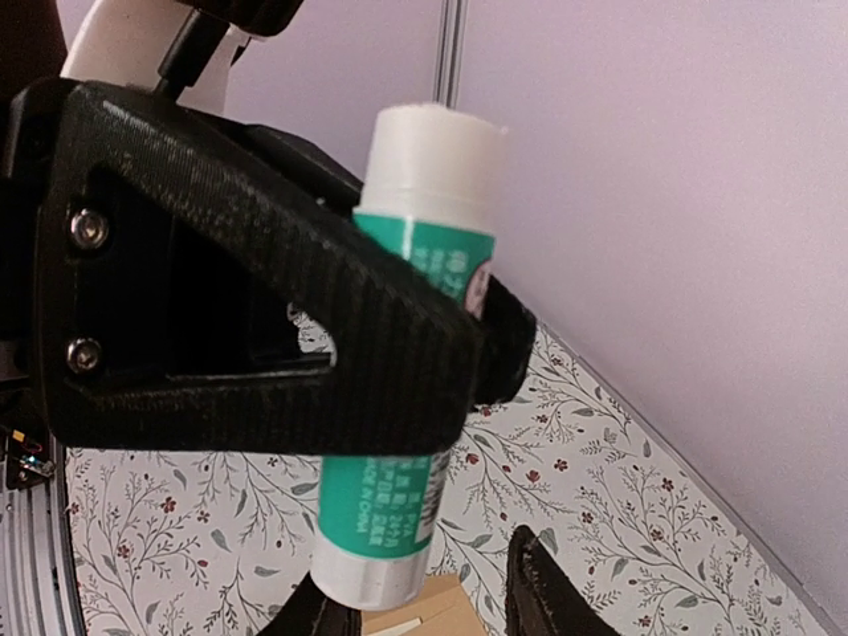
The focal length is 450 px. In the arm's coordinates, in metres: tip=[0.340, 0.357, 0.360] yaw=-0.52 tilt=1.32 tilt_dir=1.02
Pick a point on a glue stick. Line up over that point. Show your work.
Glue stick: pixel (433, 162)
Going straight down, the gripper lands at: (431, 546)
Error right in the image ≈ -0.006 m
Error up in the image ≈ 0.011 m
Image right, in the arm's axes = (cos(yaw), sin(yaw)) = (cos(-0.52), sin(-0.52)) = (0.868, -0.497)
Image up, in the arm's axes = (-sin(yaw), cos(yaw)) = (0.497, 0.868)
Move = error right × image right + error up × image up = -0.006 × (0.868, -0.497) + 0.011 × (0.497, 0.868) = (0.000, 0.013) m
Goal = tip + move = (0.340, 0.357) + (0.000, 0.013) = (0.340, 0.370) m
Length of the move = √(0.000² + 0.013²) = 0.013 m
Lined up before the move (within 0.02 m)? 0.013 < 0.02, so yes
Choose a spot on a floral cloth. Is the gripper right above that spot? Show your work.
Floral cloth: pixel (192, 542)
Going straight down, the gripper lands at: (431, 546)
Error right in the image ≈ -0.216 m
Error up in the image ≈ 0.111 m
Image right, in the arm's axes = (cos(yaw), sin(yaw)) = (cos(-0.52), sin(-0.52)) = (0.868, -0.497)
Image up, in the arm's axes = (-sin(yaw), cos(yaw)) = (0.497, 0.868)
Move = error right × image right + error up × image up = -0.216 × (0.868, -0.497) + 0.111 × (0.497, 0.868) = (-0.132, 0.204) m
Goal = tip + move = (0.340, 0.357) + (-0.132, 0.204) = (0.208, 0.561) m
Length of the move = √((-0.132)² + 0.204²) = 0.243 m
Lined up (within 0.02 m)? 0.243 ≥ 0.02, so no
